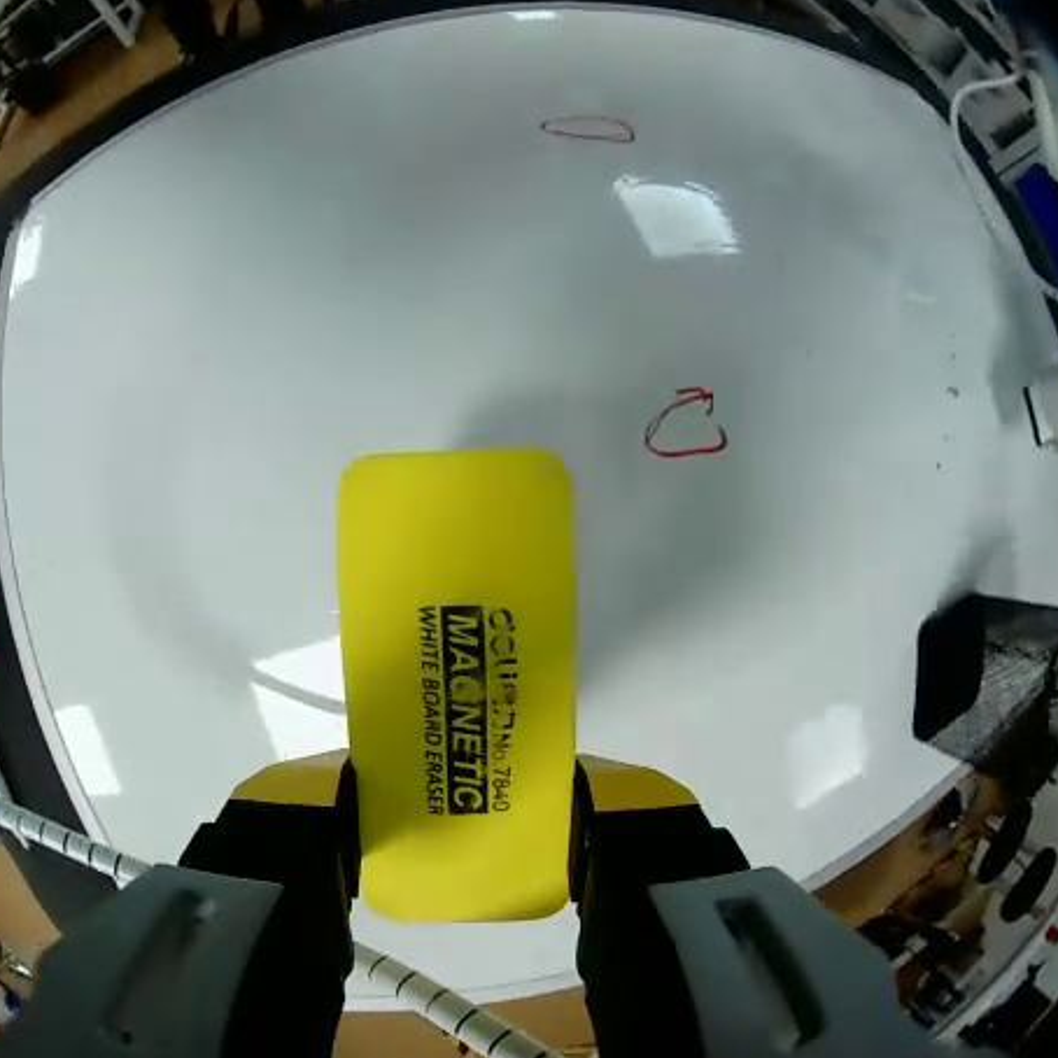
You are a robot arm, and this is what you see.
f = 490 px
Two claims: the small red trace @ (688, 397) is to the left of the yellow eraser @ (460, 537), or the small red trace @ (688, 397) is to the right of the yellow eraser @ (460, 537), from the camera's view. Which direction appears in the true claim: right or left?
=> Right.
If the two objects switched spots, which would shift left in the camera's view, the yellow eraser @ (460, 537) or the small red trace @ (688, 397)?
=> The small red trace.
